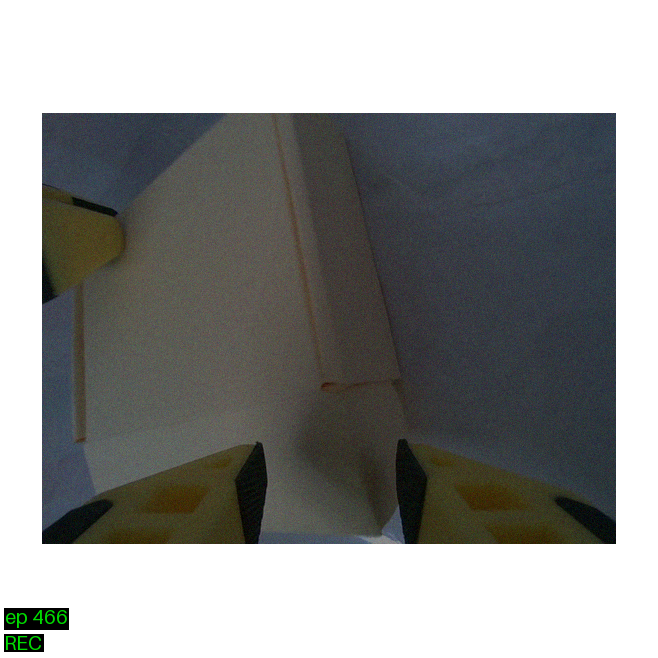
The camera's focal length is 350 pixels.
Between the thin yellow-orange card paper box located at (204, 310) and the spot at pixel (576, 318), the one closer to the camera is the spot at pixel (576, 318).
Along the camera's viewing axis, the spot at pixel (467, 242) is 0.114 meters out.
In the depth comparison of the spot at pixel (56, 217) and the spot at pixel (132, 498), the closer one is the spot at pixel (132, 498).
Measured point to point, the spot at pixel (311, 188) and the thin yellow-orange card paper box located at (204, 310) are 0.054 meters apart.
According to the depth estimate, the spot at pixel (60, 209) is 0.131 meters from the camera.
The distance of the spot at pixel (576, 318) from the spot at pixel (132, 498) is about 0.114 meters.
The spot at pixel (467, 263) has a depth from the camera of 0.113 meters.
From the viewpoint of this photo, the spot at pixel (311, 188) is 0.106 meters away.
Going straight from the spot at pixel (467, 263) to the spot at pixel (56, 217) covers 0.149 meters.
